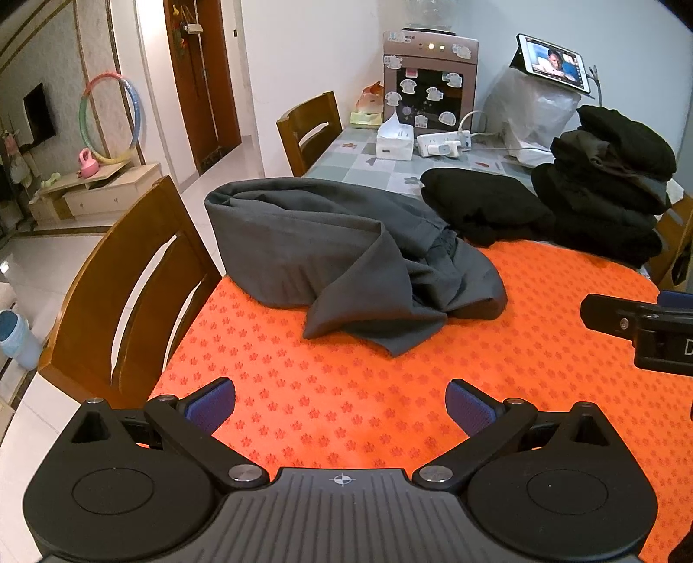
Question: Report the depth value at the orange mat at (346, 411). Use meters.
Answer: 0.319 meters

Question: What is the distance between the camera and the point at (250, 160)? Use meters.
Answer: 2.946 meters

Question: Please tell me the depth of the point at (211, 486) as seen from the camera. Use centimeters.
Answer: 5.2 centimeters

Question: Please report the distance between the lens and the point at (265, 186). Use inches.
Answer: 19.0 inches

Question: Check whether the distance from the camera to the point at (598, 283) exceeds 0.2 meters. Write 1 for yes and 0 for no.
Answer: 1

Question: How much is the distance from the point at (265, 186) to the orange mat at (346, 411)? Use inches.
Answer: 14.1 inches

